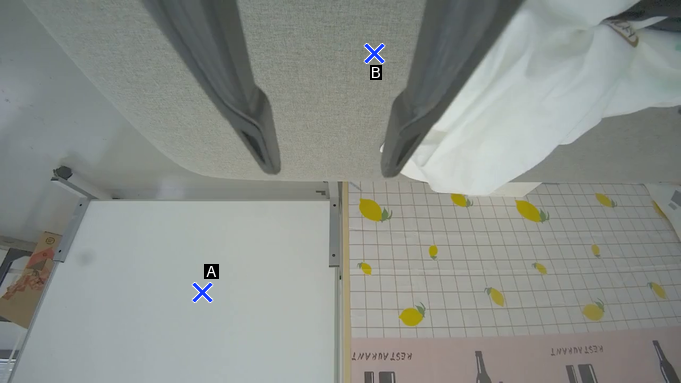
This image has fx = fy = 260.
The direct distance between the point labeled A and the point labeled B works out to 43 in.
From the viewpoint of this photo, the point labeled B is 9 in away.
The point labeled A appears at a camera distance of 40 in.
